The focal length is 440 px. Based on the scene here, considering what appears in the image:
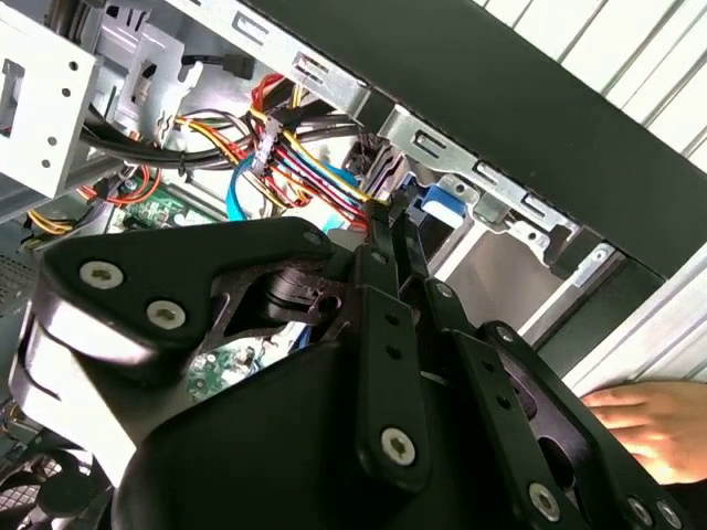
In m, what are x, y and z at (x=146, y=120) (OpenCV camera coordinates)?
(-0.124, -0.085, 0.261)

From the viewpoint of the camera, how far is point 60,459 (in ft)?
1.148

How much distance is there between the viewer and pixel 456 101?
0.463ft

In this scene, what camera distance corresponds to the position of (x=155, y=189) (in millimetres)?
323

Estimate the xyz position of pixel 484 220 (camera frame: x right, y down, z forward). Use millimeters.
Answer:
(55, -18, 182)

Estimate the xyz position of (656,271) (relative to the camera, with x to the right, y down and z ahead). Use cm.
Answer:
(11.4, 0.3, 16.2)

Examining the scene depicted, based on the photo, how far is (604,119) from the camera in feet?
0.462

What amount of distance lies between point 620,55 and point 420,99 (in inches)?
9.01

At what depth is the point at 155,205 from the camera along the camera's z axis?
330 millimetres

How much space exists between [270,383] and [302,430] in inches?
0.41

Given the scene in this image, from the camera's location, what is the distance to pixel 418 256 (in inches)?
5.75

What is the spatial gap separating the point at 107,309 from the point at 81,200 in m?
0.330

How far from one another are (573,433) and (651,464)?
0.352m

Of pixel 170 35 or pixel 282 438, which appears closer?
pixel 282 438

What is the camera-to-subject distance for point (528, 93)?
0.456 ft

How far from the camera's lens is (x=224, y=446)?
6.2 centimetres

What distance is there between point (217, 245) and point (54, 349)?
35 millimetres

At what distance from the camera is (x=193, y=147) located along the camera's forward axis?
324mm

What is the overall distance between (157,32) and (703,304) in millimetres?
448

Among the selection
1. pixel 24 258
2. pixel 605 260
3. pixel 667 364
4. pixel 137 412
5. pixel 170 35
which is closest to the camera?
pixel 137 412

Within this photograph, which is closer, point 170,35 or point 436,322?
point 436,322

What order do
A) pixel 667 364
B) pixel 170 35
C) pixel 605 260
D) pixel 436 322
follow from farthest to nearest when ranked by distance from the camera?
pixel 667 364
pixel 170 35
pixel 605 260
pixel 436 322

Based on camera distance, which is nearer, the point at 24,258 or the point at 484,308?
the point at 484,308
